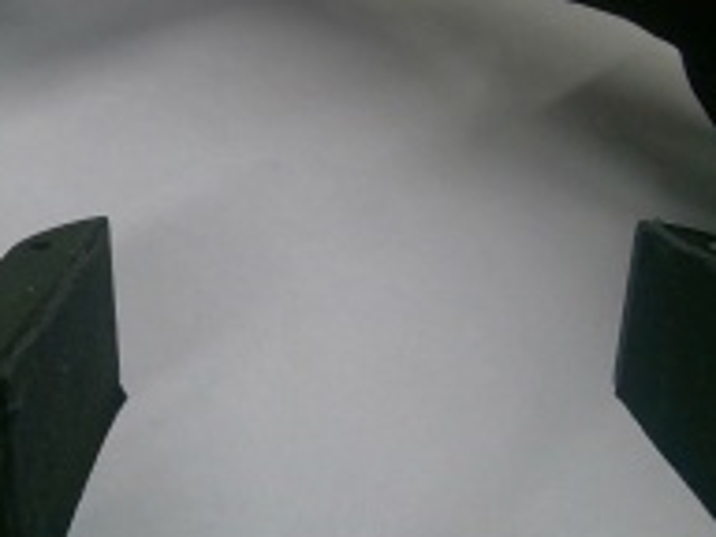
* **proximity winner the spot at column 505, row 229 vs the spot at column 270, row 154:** The spot at column 270, row 154
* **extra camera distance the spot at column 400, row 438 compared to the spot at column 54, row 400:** 11.0 centimeters
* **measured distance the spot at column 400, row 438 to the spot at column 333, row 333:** 2.8 centimeters
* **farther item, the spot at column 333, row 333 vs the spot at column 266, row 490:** The spot at column 333, row 333
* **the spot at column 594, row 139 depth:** 27.3 centimeters
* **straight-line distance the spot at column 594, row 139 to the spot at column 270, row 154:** 12.3 centimeters
